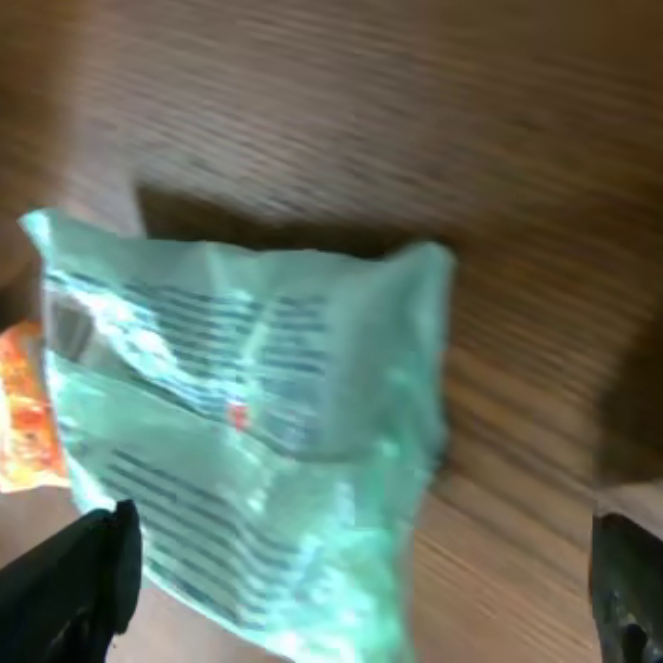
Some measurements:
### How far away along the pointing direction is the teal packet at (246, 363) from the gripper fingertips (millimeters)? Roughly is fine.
31

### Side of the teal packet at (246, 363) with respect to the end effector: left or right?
left

